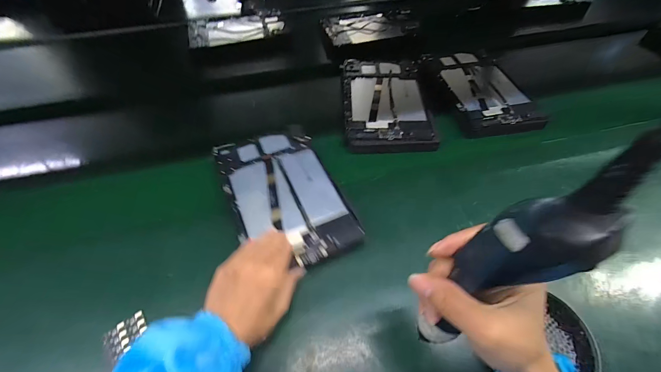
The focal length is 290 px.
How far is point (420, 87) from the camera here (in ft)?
1.842

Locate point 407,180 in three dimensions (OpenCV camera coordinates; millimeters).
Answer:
(120, -8, 448)

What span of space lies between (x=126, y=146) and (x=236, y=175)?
412 mm

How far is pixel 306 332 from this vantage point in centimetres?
32.5

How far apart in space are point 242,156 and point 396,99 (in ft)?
0.991

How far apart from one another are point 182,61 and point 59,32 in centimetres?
32.9

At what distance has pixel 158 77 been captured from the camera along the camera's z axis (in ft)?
2.366

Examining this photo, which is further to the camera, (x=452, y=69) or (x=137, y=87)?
(x=137, y=87)

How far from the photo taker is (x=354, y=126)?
19.67 inches

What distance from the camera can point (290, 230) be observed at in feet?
1.223

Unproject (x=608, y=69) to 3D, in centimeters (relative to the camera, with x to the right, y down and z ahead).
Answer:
(65.6, -27.5, 67.7)

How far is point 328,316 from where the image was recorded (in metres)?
0.334

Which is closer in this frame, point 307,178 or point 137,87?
point 307,178

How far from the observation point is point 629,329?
1.074 feet

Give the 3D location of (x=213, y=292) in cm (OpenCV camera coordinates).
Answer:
(-11.6, 10.6, 28.6)

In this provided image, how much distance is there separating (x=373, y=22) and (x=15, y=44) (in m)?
0.948

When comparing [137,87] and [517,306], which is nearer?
[517,306]

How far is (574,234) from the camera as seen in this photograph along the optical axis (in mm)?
133

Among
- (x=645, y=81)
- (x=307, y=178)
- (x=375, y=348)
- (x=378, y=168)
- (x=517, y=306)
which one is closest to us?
(x=517, y=306)

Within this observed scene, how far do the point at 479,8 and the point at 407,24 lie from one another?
25.2 centimetres

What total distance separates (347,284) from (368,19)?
26.17 inches

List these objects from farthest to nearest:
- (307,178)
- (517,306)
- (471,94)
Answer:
(471,94) > (307,178) > (517,306)

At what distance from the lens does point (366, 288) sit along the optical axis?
346mm
